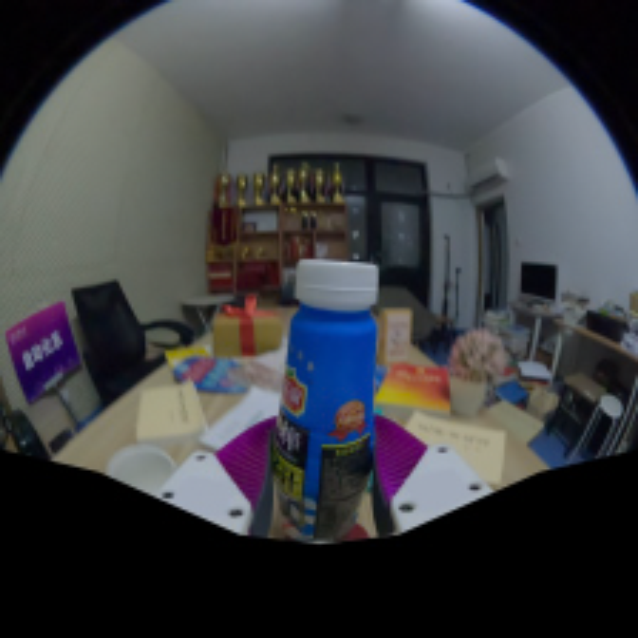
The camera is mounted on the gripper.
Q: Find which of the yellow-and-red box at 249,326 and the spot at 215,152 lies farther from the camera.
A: the spot at 215,152
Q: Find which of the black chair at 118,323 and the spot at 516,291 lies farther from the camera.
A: the spot at 516,291
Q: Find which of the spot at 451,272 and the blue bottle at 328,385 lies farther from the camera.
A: the spot at 451,272
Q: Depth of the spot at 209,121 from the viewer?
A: about 220.5 cm
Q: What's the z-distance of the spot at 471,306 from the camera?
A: about 361.5 cm
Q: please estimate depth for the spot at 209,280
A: about 319.6 cm
